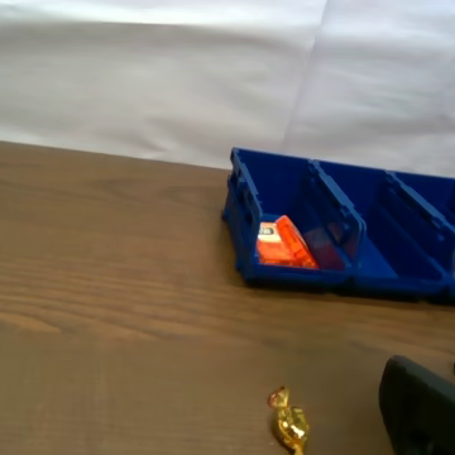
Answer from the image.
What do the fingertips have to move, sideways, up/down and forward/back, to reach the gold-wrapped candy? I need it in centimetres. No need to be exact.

7 centimetres to the right, 16 centimetres down, 11 centimetres forward

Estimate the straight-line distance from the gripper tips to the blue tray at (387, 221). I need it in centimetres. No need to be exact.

approx. 45 centimetres

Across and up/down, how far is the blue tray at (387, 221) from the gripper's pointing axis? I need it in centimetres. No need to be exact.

22 centimetres to the right, 13 centimetres down

